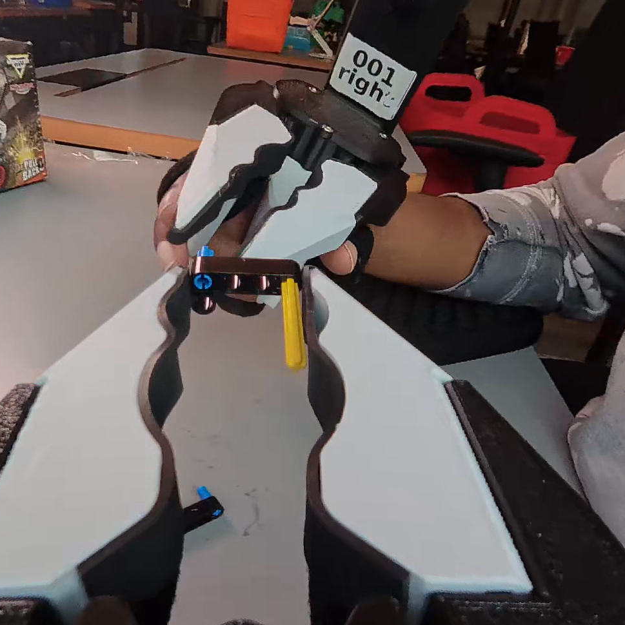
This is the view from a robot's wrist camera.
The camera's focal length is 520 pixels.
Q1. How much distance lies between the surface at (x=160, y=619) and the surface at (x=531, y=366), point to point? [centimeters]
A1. 31.8 centimeters

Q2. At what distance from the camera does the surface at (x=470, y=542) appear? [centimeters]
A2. 6.9 centimeters

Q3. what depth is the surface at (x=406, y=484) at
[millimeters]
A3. 77 millimeters

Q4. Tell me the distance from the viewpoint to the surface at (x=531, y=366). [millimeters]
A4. 408 millimeters

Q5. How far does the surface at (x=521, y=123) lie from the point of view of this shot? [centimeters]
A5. 106.1 centimeters

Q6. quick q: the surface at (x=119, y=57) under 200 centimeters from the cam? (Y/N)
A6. Y

